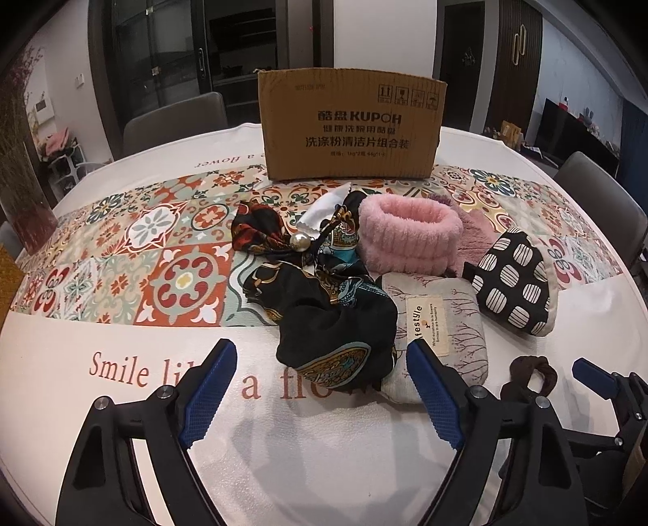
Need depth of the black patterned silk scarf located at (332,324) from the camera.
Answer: It's about 4.9 in away.
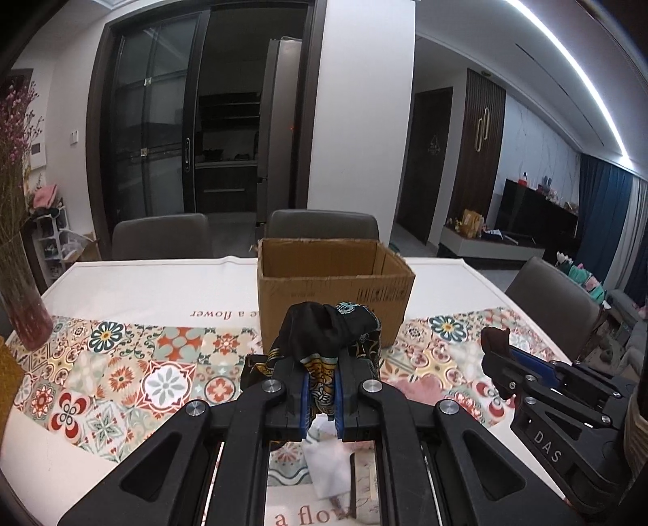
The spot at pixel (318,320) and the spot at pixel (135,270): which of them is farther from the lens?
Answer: I think the spot at pixel (135,270).
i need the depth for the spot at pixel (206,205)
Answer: Roughly 123.2 in from the viewpoint.
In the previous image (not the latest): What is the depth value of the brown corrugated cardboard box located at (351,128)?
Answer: 10.3 in from the camera.
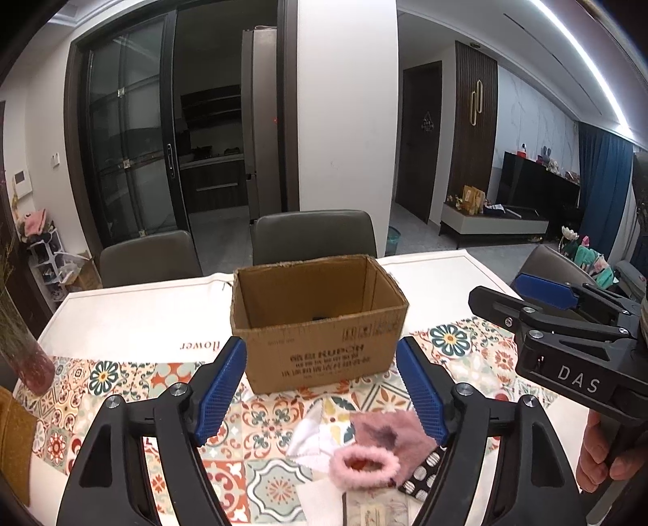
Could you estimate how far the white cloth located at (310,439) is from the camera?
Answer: It's about 11.6 in away.
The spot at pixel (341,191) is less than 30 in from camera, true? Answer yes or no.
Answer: No
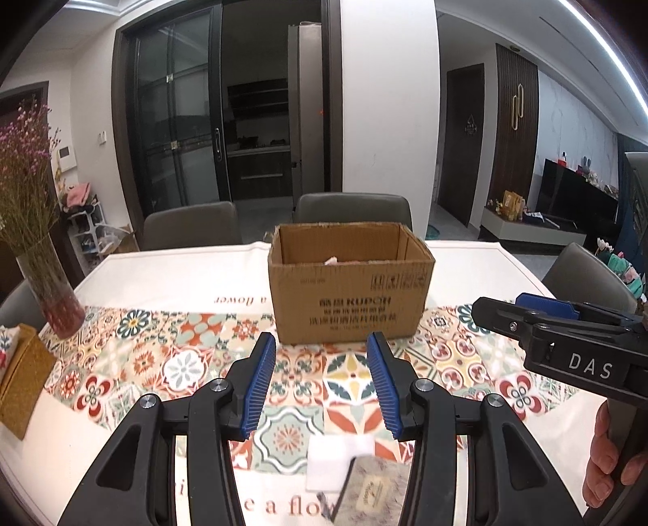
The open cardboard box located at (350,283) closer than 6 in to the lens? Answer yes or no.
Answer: No
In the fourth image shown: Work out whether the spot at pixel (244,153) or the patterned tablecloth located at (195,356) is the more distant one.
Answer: The spot at pixel (244,153) sits farther back.
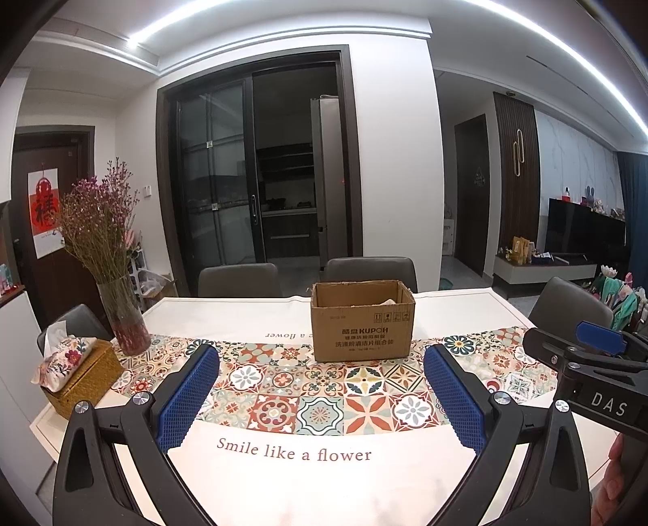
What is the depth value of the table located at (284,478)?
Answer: Its depth is about 11.7 in.
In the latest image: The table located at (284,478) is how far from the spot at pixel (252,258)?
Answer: ~68.7 in
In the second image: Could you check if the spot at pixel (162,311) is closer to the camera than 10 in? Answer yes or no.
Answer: No
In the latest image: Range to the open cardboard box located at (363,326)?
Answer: Roughly 21.1 in.
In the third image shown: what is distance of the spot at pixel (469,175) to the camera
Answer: I'd say 89.8 in.
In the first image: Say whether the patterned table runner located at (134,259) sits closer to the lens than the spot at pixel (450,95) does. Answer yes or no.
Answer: Yes
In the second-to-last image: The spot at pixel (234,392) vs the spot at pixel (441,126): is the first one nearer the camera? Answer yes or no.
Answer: Yes
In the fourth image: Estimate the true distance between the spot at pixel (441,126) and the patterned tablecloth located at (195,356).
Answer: It's about 154.3 in.
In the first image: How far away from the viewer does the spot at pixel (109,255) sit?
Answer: Around 9.3 in.
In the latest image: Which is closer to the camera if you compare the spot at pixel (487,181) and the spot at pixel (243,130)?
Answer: the spot at pixel (243,130)
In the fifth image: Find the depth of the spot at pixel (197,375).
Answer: Depth: 3.6 in.
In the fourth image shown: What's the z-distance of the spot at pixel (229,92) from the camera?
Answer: Its depth is about 102.9 in.
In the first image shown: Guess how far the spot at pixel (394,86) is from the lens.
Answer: I'd estimate 8.7 in.
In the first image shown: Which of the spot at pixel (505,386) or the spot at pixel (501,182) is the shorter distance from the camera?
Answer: The spot at pixel (505,386) is nearer the lens.
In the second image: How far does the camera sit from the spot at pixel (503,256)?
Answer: I'd estimate 96.0 in.
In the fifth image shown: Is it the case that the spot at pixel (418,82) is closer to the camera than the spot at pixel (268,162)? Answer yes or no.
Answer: Yes
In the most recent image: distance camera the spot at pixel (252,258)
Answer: Close to 75.3 in.
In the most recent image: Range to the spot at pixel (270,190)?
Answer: Depth: 151.1 in.
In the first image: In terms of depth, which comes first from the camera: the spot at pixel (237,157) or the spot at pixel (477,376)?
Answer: It's the spot at pixel (477,376).
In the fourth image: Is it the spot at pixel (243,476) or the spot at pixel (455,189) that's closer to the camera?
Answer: Looks like the spot at pixel (243,476).
